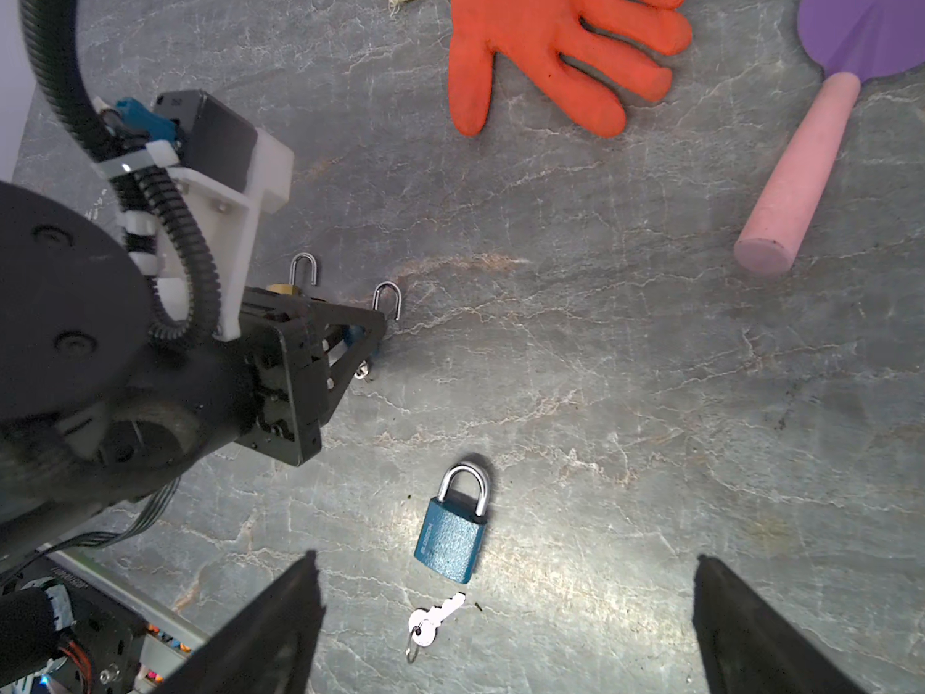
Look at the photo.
To avoid crossing, the arm entering from the image's right edge should take which object, the pink handle at (768, 241) or the blue padlock at (452, 529)?
[A] the blue padlock
[B] the pink handle
[B]
If the blue padlock at (452, 529) and the pink handle at (768, 241) swapped places, on which side of the blue padlock at (452, 529) would the pink handle at (768, 241) then be in the image, left or right?
[A] left
[B] right
[A]
